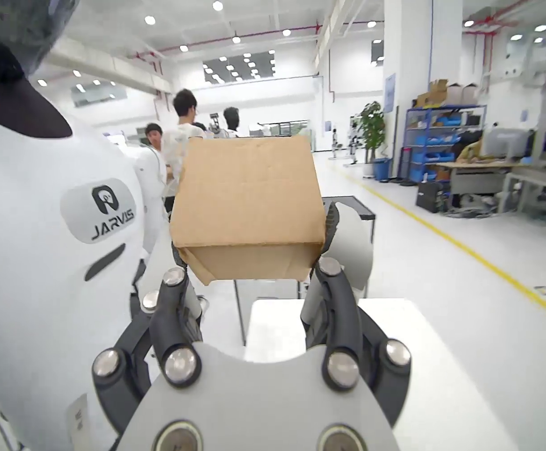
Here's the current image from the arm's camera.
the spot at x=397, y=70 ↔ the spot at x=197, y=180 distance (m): 5.51
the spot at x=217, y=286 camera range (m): 2.20
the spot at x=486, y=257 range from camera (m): 2.17
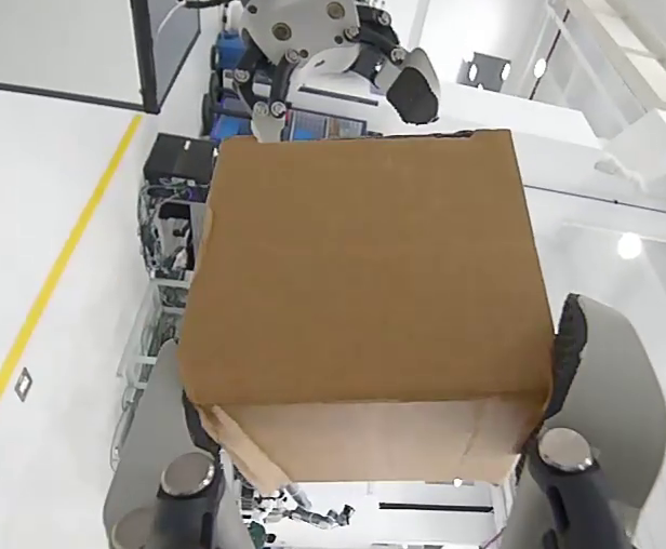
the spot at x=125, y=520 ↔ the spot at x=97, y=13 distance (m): 1.00
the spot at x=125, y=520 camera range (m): 0.09
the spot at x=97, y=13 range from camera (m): 0.92
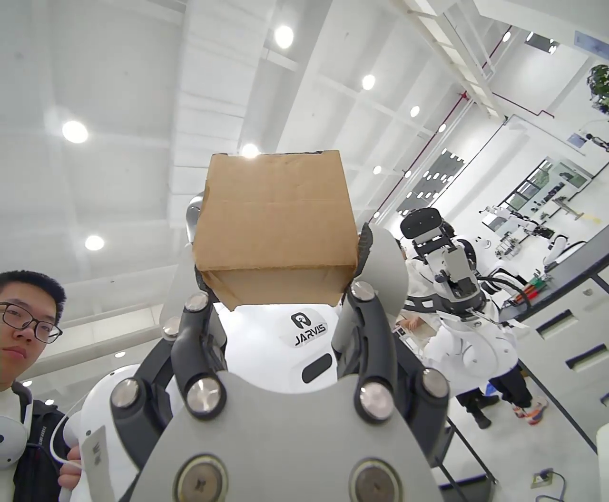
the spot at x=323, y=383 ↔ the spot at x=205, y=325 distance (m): 0.35
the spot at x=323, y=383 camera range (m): 0.36
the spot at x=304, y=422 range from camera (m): 0.05
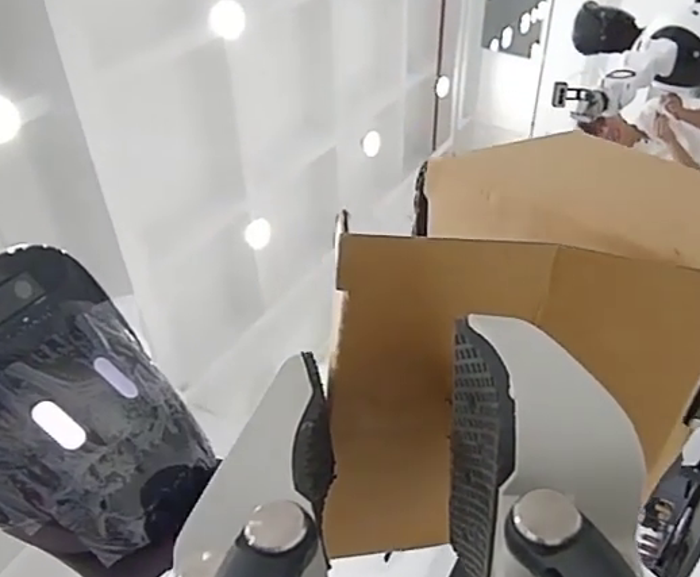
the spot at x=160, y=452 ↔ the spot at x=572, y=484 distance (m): 0.43
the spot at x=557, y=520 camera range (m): 0.08
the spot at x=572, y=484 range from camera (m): 0.09
